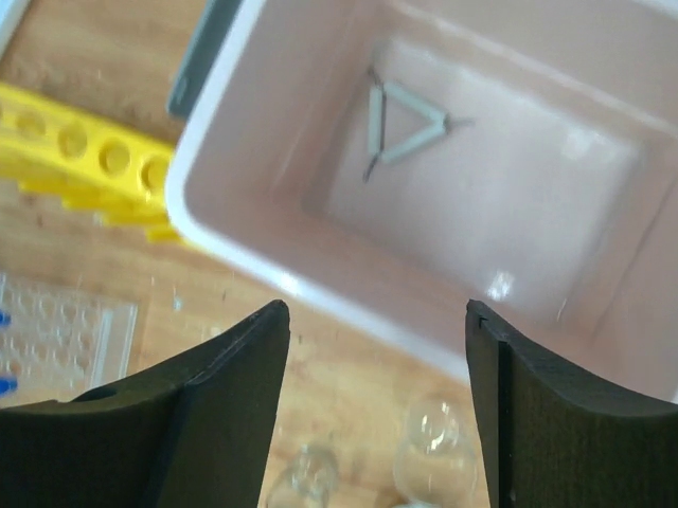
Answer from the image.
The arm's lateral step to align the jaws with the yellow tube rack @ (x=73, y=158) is 20.7 cm left.
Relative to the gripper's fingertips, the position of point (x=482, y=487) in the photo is lower.
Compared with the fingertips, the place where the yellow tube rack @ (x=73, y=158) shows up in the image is higher.
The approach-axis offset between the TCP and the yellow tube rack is 15.7 cm.
